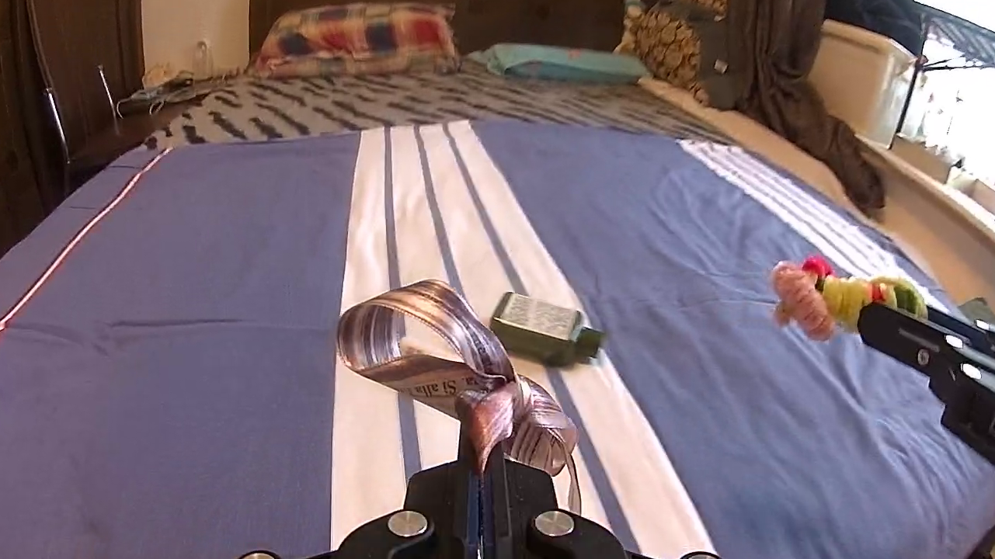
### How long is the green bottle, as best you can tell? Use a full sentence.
In real life, the green bottle is about 80 millimeters long.

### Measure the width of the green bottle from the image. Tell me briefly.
The breadth of the green bottle is about 42 millimeters.

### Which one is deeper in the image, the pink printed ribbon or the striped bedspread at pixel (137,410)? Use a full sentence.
Depth comparison of the striped bedspread at pixel (137,410) and the pink printed ribbon: the farther is the striped bedspread.

